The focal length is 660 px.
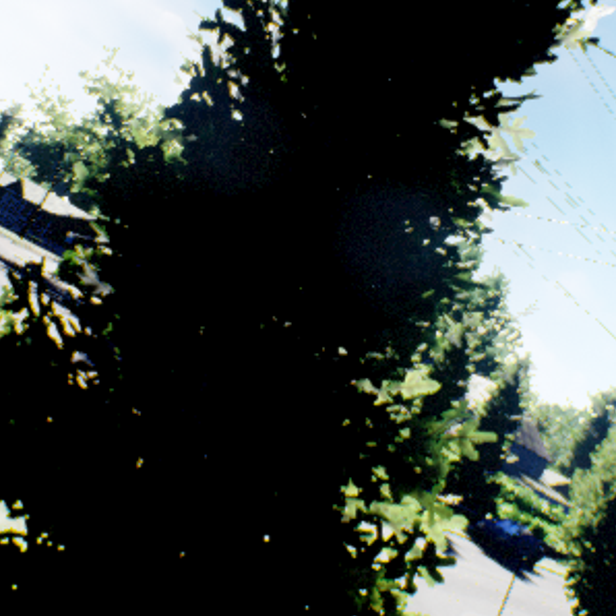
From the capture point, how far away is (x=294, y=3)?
20.4ft

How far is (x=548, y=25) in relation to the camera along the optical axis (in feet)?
19.7

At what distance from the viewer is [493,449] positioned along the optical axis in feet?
143

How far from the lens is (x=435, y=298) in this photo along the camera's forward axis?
19.6 ft

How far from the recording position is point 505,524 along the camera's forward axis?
37.5m

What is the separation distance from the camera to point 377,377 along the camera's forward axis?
249 inches

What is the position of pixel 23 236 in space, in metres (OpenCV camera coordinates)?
(-34.18, -9.28, 79.50)

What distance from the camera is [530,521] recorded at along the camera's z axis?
155 ft

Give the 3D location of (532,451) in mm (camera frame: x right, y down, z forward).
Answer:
(26558, 15864, 82488)

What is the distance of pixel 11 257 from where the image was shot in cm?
4930

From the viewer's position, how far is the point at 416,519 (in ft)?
21.9

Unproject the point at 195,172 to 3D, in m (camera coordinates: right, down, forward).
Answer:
(-0.99, -1.23, 5.70)
